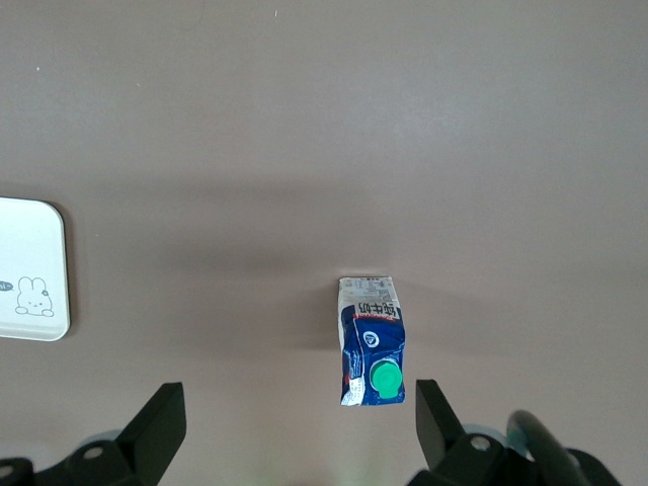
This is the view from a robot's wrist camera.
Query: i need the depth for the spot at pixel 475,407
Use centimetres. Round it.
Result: about 62cm
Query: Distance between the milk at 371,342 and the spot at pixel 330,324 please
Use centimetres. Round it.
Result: about 20cm
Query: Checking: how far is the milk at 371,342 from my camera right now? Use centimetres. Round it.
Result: about 40cm
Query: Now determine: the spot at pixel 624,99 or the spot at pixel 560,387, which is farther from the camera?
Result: the spot at pixel 560,387
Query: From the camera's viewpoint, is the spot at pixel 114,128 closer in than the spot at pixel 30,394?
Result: yes
